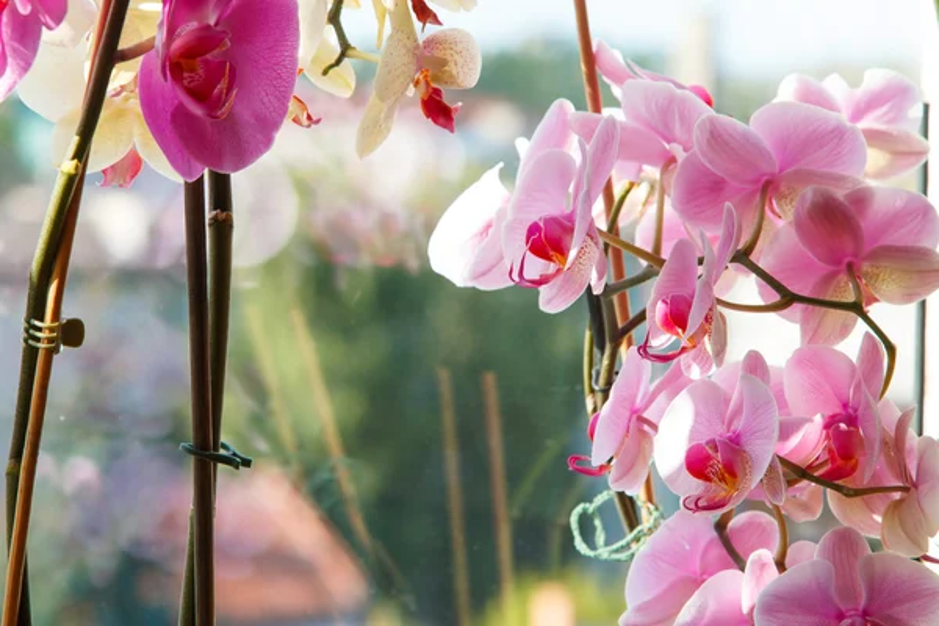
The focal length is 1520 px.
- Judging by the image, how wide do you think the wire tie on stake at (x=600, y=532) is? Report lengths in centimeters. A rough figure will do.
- About 4 centimeters.
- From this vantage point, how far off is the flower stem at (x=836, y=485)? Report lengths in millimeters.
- About 614 millimeters.
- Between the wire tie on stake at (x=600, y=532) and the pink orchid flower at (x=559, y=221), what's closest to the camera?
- The pink orchid flower.
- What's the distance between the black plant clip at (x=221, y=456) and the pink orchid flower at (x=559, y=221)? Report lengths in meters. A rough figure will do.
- About 0.15 meters.
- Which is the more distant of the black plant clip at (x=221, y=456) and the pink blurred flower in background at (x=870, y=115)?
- The pink blurred flower in background.
